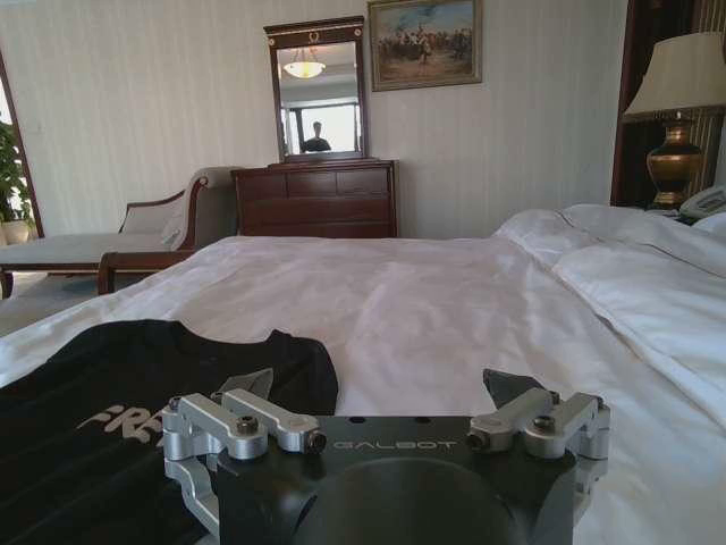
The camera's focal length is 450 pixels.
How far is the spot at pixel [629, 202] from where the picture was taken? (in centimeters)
308.3
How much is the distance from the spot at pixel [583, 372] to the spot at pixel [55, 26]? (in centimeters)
455.5
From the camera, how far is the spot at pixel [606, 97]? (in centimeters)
307.1
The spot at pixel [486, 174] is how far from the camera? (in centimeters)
333.0
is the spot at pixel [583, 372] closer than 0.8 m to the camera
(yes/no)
yes
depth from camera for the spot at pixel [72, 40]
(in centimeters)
354.8
